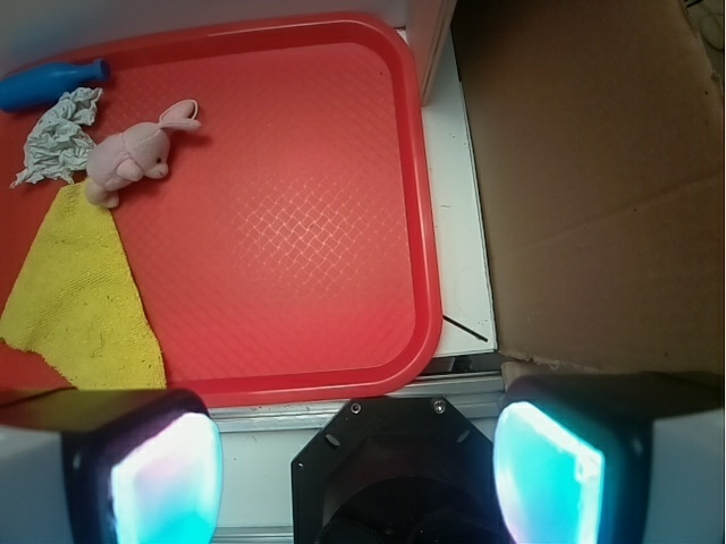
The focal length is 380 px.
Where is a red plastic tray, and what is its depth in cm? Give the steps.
Location: (280, 252)
Endpoints: (234, 24), (276, 402)
Size in the image = √((276 - 234)² + (402 - 24)²) = 380 px
Actual size ≈ 31.1 cm
Distance = focal length · actual size / size in the image = 380 · 31.1 / 380 = 31.1 cm
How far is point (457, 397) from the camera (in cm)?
28.8
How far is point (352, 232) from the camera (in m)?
0.296
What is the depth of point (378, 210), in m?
0.297
